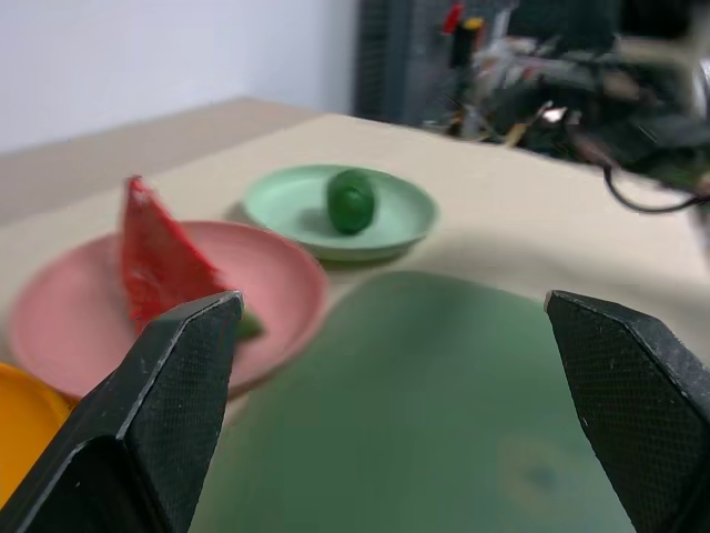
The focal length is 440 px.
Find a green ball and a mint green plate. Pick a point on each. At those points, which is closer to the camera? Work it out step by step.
Green ball: pixel (351, 193), depth ≈ 40.7 cm
Mint green plate: pixel (284, 202), depth ≈ 46.3 cm
Depths: 40.7 < 46.3
Closer to the camera: green ball
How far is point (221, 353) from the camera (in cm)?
8.8
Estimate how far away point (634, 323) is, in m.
0.072
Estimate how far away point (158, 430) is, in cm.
6.3
